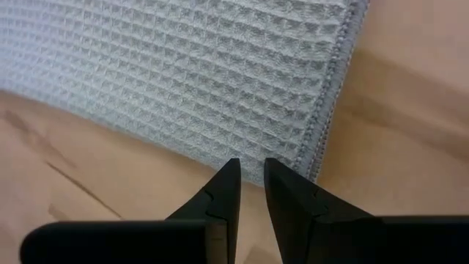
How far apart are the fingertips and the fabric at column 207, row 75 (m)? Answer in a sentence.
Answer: The fingertips are 0.051 metres from the fabric at column 207, row 75.
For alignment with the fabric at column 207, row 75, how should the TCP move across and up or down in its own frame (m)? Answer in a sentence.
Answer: Aligning the claw with the fabric at column 207, row 75 in the end effector's frame takes 0.023 metres left and 0.040 metres up.
